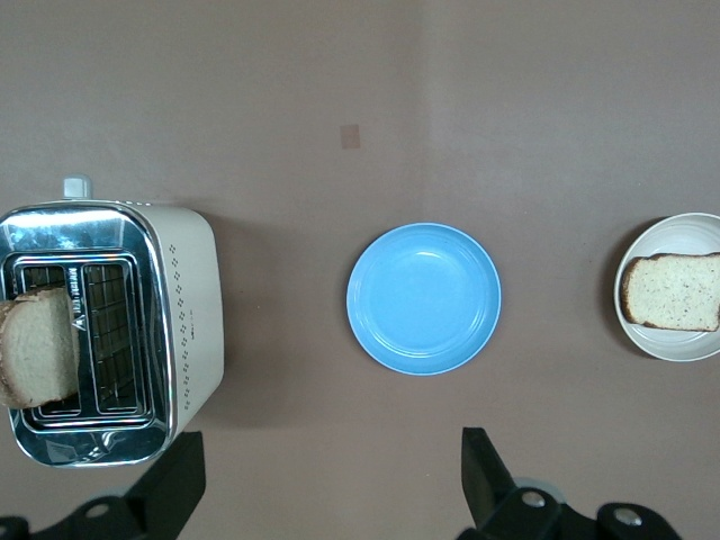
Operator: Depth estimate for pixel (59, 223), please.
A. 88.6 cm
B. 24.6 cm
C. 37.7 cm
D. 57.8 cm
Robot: C.
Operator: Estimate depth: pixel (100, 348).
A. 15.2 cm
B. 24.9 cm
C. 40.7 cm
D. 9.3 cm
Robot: C.
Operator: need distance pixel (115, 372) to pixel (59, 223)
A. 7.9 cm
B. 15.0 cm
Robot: B.
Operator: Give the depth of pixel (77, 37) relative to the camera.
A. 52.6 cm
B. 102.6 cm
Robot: A.
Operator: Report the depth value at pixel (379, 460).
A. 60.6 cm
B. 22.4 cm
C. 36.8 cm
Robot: A.
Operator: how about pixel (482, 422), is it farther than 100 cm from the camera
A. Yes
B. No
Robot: B.
